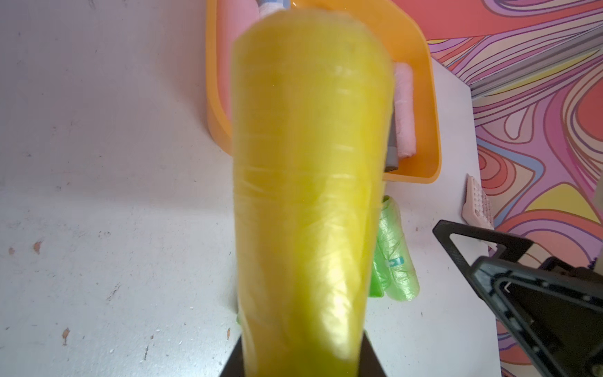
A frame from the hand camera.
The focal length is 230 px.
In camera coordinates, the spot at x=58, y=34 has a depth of 18.2 centimetres.
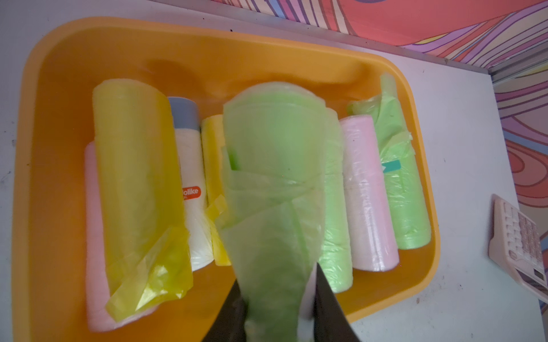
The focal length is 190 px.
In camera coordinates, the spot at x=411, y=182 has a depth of 18.8 centimetres.
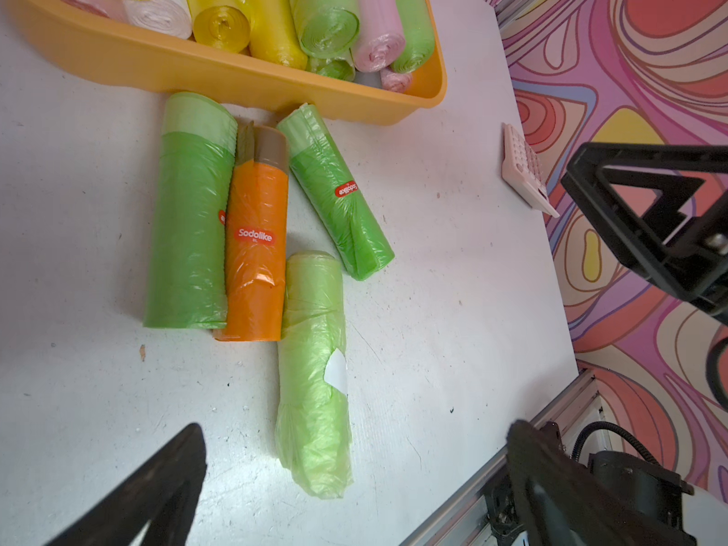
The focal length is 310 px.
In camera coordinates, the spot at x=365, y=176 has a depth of 33.5 centimetres.
